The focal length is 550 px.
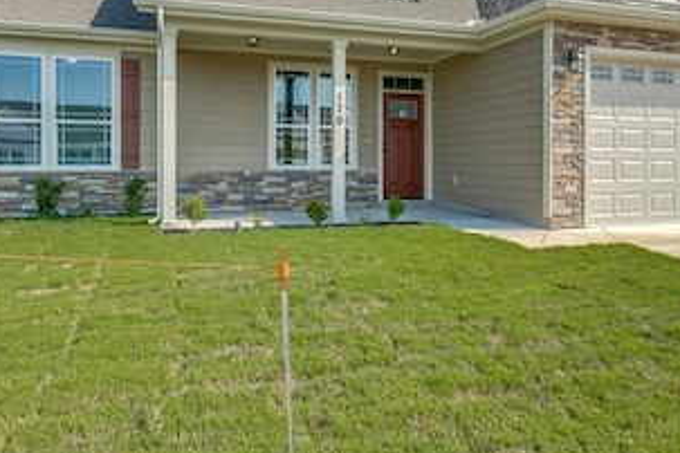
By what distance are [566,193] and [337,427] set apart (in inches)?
260

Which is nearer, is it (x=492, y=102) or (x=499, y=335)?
(x=499, y=335)

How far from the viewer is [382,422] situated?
3.17 m

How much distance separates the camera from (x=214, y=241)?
296 inches

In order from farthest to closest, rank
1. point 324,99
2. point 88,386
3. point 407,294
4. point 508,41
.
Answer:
point 324,99 > point 508,41 > point 407,294 > point 88,386

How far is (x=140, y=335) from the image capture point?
14.3ft

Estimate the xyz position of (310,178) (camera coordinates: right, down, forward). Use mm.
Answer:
(-587, -1029, 11115)

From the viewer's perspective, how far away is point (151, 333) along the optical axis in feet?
14.4

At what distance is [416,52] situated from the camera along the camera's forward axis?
421 inches

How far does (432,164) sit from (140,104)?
6141mm

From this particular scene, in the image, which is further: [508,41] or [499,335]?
[508,41]

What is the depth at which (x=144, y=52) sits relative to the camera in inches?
391

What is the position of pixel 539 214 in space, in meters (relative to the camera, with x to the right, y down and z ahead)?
(3.12, -0.24, 8.62)

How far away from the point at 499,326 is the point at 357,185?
7108mm

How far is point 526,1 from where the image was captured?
9.28 meters

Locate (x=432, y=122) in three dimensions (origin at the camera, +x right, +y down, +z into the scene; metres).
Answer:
(2.02, -2.35, 11.98)

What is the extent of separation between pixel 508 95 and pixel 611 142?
5.92ft

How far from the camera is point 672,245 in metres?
7.31

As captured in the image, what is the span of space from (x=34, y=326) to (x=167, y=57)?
16.7ft

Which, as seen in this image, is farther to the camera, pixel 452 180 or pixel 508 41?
pixel 452 180

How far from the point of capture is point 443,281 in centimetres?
561

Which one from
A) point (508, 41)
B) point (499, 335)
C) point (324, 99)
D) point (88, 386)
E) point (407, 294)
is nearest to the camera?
point (88, 386)

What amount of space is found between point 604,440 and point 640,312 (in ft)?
7.09
